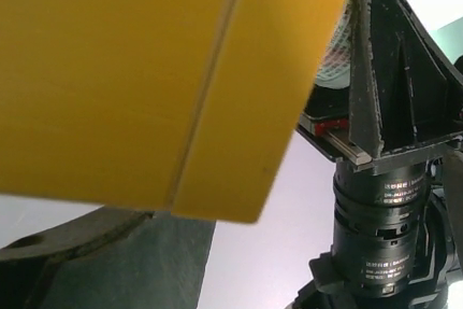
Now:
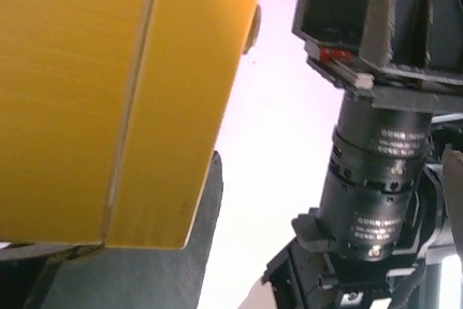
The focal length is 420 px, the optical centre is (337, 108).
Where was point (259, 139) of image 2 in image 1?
hidden
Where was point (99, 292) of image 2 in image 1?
on the gripper
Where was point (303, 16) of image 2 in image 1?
moved
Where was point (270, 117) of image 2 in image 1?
hidden
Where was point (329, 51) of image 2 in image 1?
moved
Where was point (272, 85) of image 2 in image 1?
hidden
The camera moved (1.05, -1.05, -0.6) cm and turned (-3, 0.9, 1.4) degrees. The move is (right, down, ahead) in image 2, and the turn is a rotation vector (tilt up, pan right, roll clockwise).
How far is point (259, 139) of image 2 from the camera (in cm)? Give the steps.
Same point in image 1: hidden, so can't triangulate
Depth ≈ 83.8 cm
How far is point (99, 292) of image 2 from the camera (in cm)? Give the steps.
Same point in image 1: it moves with the camera, so can't triangulate
Depth ≈ 7.1 cm
